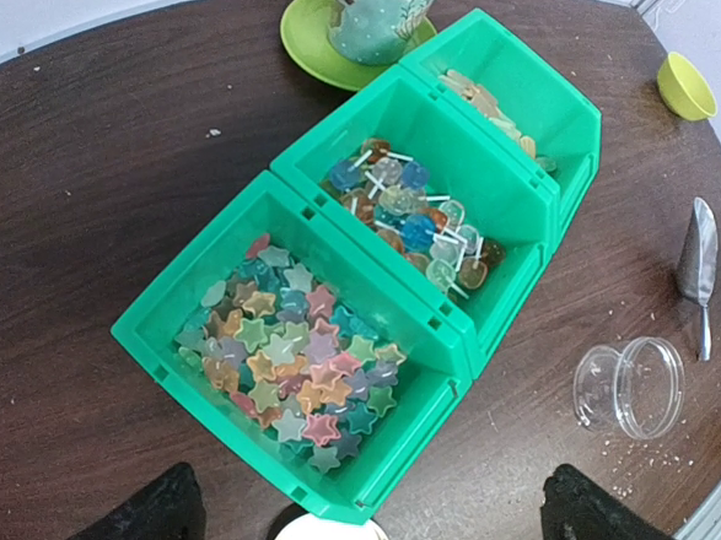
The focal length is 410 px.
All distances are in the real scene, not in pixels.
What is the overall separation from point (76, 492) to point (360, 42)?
0.412 metres

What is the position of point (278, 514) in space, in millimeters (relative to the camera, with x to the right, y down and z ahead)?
(-56, 164, 241)

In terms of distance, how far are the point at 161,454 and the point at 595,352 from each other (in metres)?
0.357

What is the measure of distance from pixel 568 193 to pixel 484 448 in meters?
0.214

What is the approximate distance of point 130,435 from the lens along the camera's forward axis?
0.235m

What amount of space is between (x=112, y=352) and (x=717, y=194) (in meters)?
0.741

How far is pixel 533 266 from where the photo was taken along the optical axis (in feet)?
0.944

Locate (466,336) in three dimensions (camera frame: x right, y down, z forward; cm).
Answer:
(5.8, 3.7, 22.1)

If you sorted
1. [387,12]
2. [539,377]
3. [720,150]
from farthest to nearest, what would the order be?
[720,150] → [539,377] → [387,12]

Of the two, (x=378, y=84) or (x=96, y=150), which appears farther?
(x=96, y=150)

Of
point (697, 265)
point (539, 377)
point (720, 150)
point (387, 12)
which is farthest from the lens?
point (720, 150)

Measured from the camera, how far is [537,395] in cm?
30.2

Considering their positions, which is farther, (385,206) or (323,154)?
(385,206)

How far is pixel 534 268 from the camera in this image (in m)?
0.289

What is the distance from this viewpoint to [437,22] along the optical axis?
1.280ft

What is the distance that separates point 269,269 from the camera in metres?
0.269

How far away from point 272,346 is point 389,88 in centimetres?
18.4

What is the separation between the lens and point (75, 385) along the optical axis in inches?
9.19

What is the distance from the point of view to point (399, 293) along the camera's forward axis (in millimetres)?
216

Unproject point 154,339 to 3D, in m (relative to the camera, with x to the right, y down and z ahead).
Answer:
(-0.116, 0.038, 0.212)

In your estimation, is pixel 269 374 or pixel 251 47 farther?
pixel 251 47

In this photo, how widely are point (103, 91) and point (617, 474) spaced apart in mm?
576

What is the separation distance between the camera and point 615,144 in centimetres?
40.3
